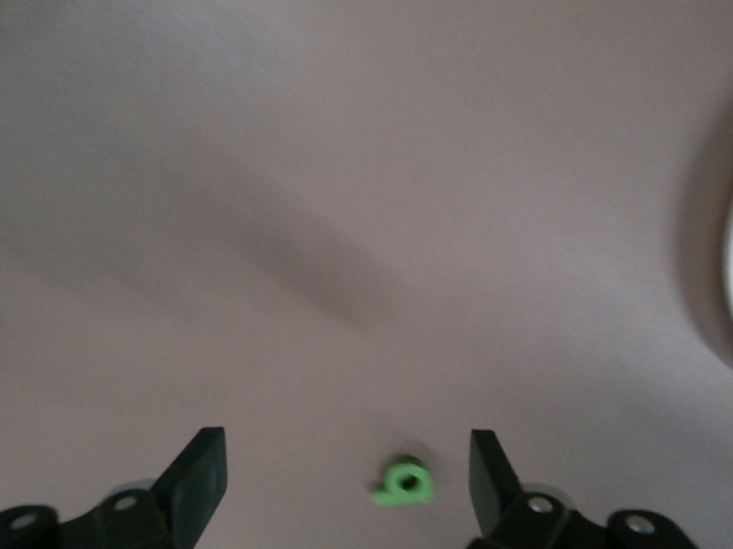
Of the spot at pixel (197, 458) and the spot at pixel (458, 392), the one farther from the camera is the spot at pixel (458, 392).
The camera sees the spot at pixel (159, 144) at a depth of 24cm.
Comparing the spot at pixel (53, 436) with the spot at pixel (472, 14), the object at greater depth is the spot at pixel (53, 436).
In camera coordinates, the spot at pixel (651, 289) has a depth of 24cm.
